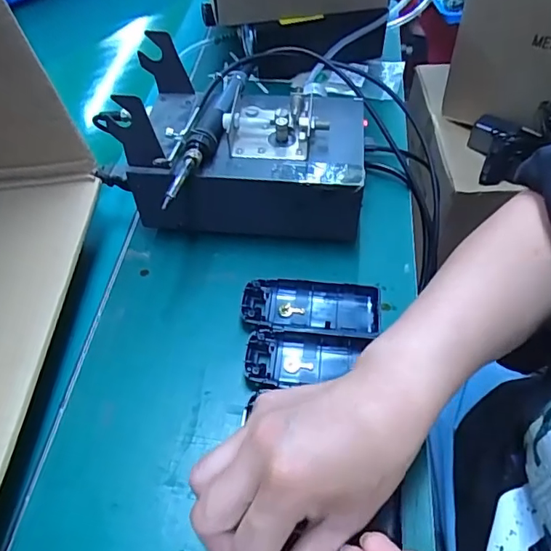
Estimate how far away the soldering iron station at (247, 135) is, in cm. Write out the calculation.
Endpoints: (93, 122), (362, 122)
Actual size ≈ 23.1 cm
Size in the image = 362 - 93 = 269 px
Focal length ≈ 500 px
Distance from the camera = focal length × actual size / size in the image = 500 × 23.1 / 269 = 42.9 cm
